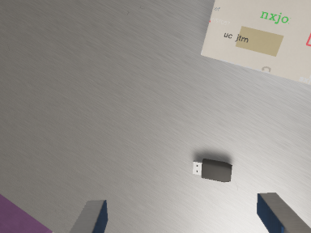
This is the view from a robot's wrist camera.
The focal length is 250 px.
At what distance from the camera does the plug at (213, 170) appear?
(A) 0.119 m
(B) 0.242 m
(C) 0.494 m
B
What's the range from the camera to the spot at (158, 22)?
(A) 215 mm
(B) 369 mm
A
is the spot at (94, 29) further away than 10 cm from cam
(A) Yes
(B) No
A
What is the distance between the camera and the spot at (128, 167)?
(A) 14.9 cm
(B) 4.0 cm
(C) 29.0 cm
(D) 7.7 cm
C
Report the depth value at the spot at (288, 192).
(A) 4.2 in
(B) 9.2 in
B
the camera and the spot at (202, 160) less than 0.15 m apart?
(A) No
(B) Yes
A
